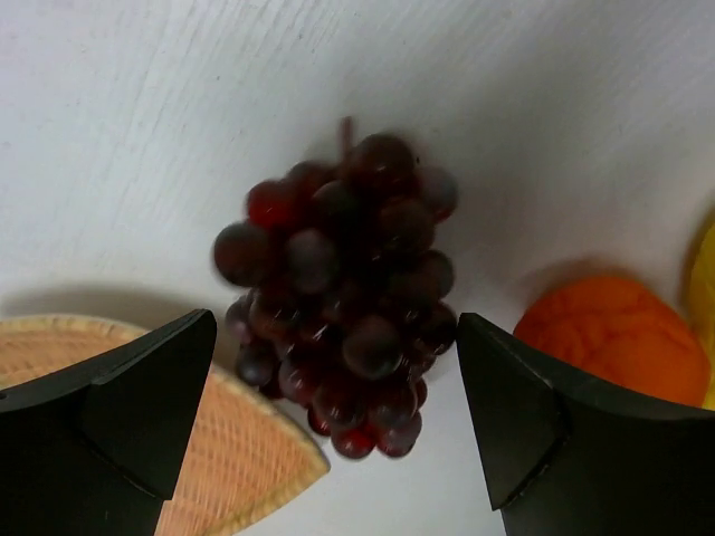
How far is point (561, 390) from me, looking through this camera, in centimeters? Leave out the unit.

8.1

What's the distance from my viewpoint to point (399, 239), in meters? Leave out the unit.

0.136

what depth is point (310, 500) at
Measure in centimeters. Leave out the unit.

36.0

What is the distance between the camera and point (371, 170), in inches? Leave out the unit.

5.5

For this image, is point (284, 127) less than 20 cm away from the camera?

yes

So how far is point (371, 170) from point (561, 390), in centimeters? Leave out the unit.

8.6

